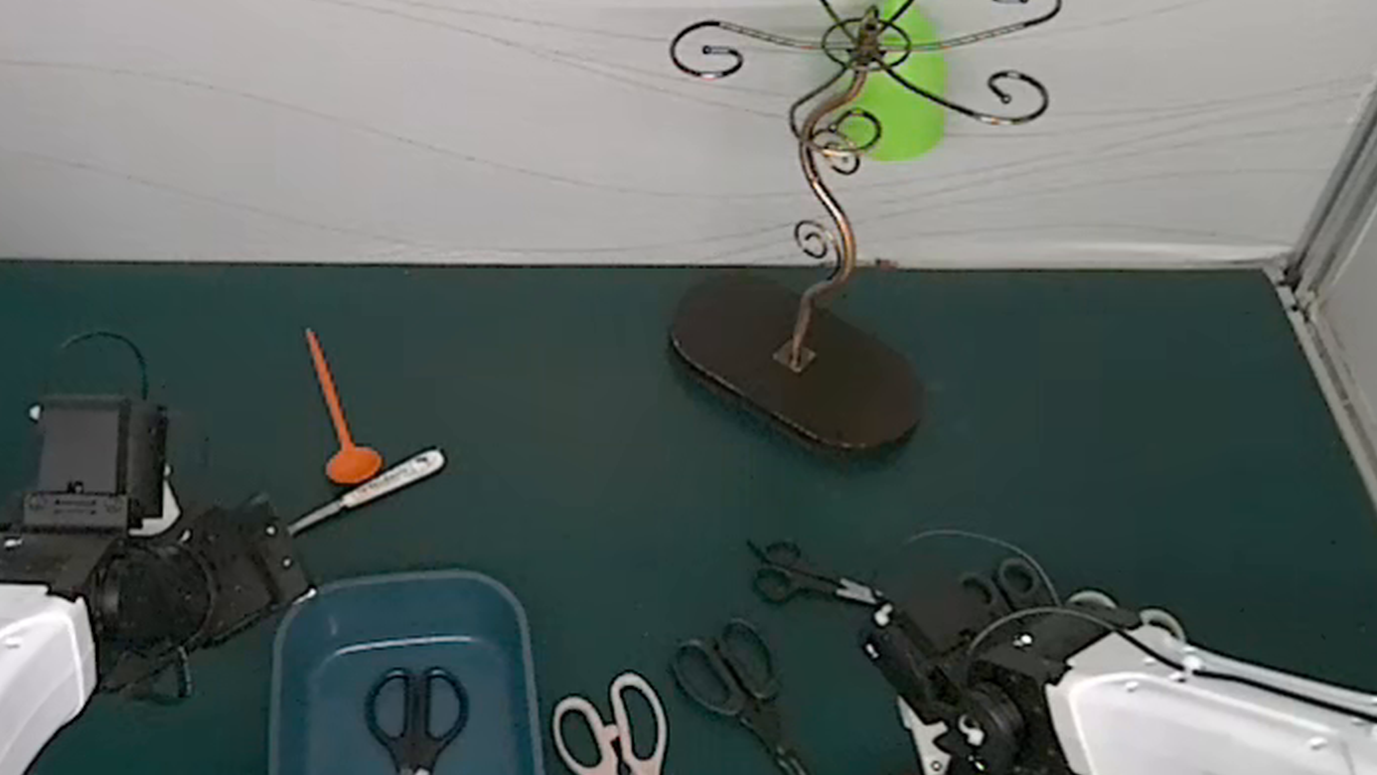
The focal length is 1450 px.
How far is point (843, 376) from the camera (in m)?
1.155
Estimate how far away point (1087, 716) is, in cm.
64.3
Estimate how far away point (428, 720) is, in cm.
96.4
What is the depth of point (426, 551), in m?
1.085
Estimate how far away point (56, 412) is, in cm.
70.7
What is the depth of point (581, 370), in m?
1.170
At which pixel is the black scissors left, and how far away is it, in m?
(412, 718), 0.959 m
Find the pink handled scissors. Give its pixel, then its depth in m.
(616, 740), 0.957 m
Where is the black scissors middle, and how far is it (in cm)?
(730, 676), 98.6 cm
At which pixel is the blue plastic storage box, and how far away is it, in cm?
(406, 766), 94.3 cm
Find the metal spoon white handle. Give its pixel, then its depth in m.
(414, 471), 1.096 m
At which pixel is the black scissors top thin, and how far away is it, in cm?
(785, 571), 104.4 cm
